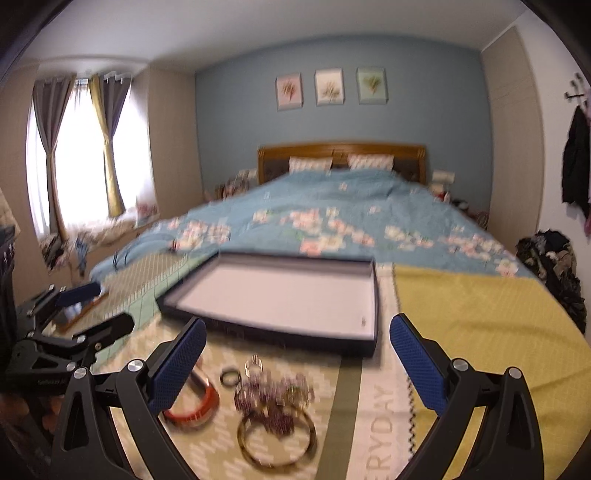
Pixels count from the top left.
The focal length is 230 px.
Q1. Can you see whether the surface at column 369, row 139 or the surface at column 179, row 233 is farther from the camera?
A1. surface at column 369, row 139

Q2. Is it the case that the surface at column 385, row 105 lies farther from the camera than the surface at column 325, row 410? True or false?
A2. True

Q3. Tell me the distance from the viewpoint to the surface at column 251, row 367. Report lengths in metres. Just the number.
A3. 0.216

